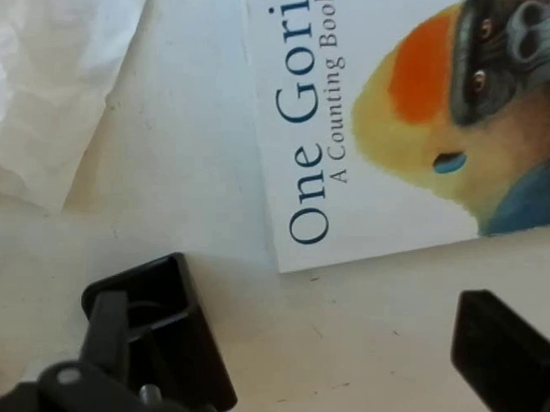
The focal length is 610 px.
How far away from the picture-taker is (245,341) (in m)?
0.31

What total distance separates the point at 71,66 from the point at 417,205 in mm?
168

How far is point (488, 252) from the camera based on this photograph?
12.84 inches

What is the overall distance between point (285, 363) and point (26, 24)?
0.20 m

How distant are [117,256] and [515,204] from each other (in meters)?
0.19

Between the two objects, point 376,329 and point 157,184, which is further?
point 376,329

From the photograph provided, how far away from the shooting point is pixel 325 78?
27.1cm

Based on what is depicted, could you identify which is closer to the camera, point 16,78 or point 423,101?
point 16,78

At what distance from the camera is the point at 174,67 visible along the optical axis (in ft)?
0.88

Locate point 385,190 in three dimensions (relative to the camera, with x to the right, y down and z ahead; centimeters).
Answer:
(4.9, -0.7, 29.1)

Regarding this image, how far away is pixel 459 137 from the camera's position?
294 millimetres

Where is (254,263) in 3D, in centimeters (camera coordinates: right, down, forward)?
(-1.1, 2.8, 30.0)

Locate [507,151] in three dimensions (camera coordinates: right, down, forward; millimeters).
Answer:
(104, -24, 301)

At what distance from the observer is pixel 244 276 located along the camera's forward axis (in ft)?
0.99

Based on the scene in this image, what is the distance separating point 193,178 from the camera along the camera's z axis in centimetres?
28.2

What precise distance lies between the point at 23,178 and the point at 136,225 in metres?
0.07

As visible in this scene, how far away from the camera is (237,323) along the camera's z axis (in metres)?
0.31

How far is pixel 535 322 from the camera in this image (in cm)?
34.4

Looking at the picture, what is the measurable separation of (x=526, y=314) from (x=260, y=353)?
14.1cm

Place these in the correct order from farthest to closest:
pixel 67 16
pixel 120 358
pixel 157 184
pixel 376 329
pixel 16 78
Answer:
pixel 376 329 > pixel 157 184 > pixel 67 16 > pixel 16 78 > pixel 120 358

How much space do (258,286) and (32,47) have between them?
0.15 m

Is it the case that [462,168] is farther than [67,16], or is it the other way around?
[462,168]

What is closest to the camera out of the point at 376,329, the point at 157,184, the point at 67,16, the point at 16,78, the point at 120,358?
the point at 120,358
